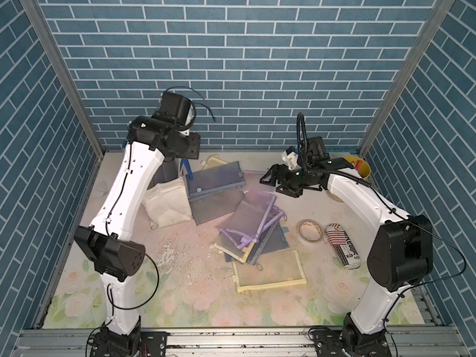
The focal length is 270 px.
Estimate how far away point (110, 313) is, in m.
0.606
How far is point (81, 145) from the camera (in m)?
1.118
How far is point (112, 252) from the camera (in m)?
0.464
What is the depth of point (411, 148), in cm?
96.0
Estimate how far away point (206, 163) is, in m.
1.174
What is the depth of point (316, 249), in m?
0.942
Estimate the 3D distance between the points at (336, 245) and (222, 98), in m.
0.669
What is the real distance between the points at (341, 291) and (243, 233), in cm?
35.1
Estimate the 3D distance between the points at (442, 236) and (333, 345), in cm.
46.1
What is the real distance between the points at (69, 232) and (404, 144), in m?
1.271
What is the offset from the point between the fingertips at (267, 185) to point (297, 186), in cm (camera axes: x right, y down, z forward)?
6.7, -0.3, -10.7
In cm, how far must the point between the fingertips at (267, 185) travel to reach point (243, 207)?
16.8
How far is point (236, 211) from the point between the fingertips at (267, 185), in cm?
17.3
